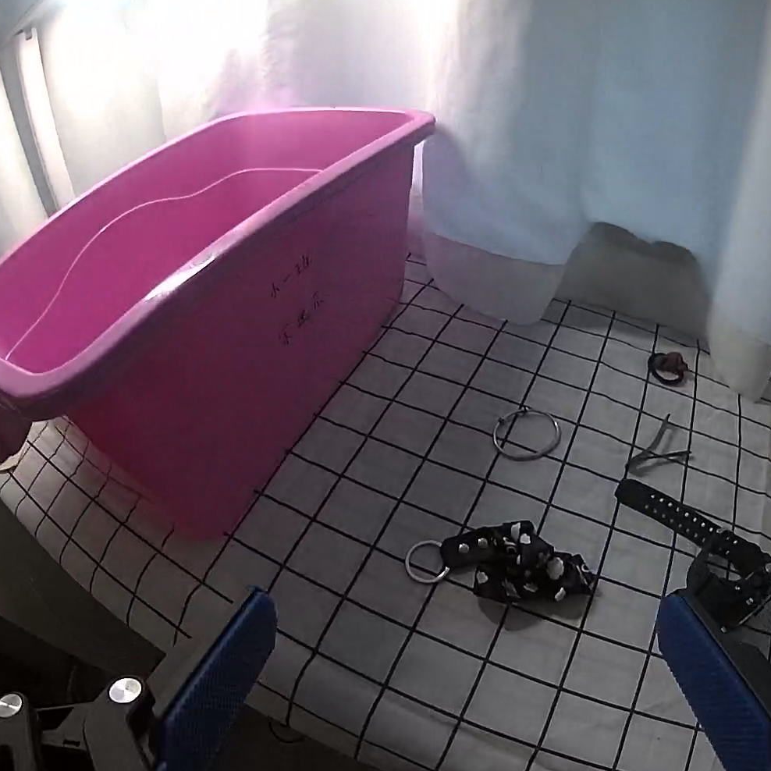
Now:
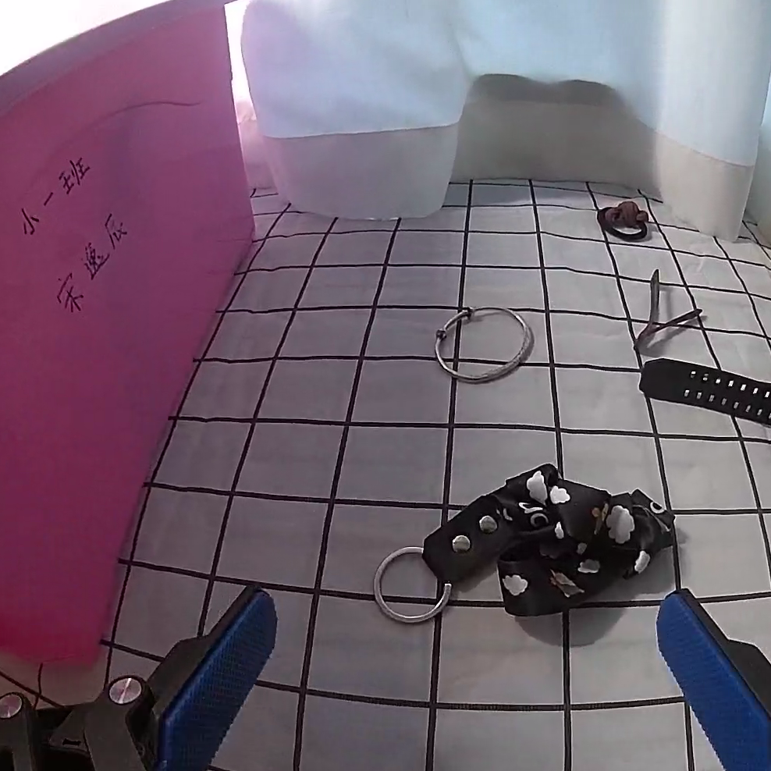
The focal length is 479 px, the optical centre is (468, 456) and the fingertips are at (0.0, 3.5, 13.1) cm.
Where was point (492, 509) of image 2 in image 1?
[488, 536]
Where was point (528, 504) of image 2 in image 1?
[508, 539]
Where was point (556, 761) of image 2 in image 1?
[466, 688]
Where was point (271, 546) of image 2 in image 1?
[354, 514]
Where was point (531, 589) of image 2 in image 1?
[489, 584]
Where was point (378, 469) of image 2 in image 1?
[432, 491]
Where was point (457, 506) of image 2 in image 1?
[470, 527]
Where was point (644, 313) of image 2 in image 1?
[646, 443]
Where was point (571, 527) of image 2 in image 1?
[525, 559]
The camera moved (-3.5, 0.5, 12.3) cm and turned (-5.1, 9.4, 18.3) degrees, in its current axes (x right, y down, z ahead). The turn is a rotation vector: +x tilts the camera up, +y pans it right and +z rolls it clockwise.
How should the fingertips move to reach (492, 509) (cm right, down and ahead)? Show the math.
Match in image 1: (488, 536)
Lens distortion: small
With the camera's turn undone = (488, 536) rotated by (5.1, -9.4, -18.3) degrees = (428, 496)
Disparity in x = 428 − 492 = -64 px
Pixels from centre = 428 − 468 = -40 px
Depth = (focal length × move right − pixels from centre × move ahead) ÷ disparity = (479 × (-3.5) − (-40) × 12.3) ÷ (-64) = (-1676.5 − (-492)) ÷ (-64) = -1184.5 ÷ (-64) = 18.5 cm
Right of the camera = (x − centre x) × depth ÷ focal length = (492 − 468) × 18.5 ÷ 479 = 0.9 cm
Down from the camera = (y − centre y) × depth ÷ focal length = (509 − 456) × 18.5 ÷ 479 = 2.0 cm
Offset = (right, down, depth) − fingertips = (0.9, 2.0, 18.5) − (0.0, 3.5, 13.1) = (0.9, -1.5, 5.4) cm
Between the fingers? no
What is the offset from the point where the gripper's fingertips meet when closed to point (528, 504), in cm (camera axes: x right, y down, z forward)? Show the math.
Match in image 1: (508, 539)
Lens distortion: small
With the camera's turn undone = (508, 539) rotated by (5.1, -9.4, -18.3) degrees = (448, 492)
Disparity in x = 448 − 528 = -80 px
Pixels from centre = 448 − 468 = -20 px
Depth = (focal length × move right − pixels from centre × move ahead) ÷ disparity = (479 × (-3.5) − (-20) × 12.3) ÷ (-80) = (-1676.5 − (-246)) ÷ (-80) = -1430.5 ÷ (-80) = 17.9 cm
Right of the camera = (x − centre x) × depth ÷ focal length = (528 − 468) × 17.9 ÷ 479 = 2.2 cm
Down from the camera = (y − centre y) × depth ÷ focal length = (504 − 456) × 17.9 ÷ 479 = 1.8 cm
Offset = (right, down, depth) − fingertips = (2.2, 1.8, 17.9) − (0.0, 3.5, 13.1) = (2.2, -1.7, 4.8) cm
Between the fingers? no
